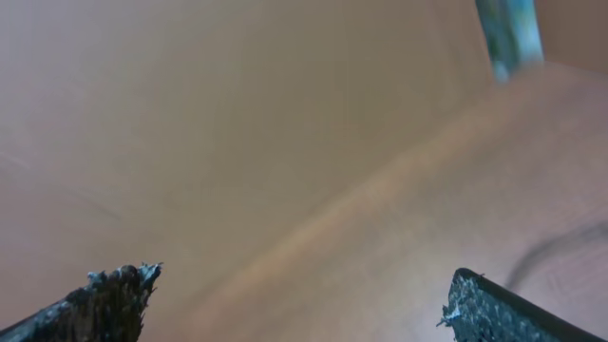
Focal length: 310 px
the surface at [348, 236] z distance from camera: 543 millimeters.
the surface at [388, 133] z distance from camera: 551 millimeters.
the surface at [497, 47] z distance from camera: 505 millimeters.
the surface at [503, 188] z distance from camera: 428 millimeters.
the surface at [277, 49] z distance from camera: 429 millimeters.
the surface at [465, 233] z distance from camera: 424 millimeters.
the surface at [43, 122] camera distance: 416 millimeters.
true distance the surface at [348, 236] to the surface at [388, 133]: 195 millimeters.
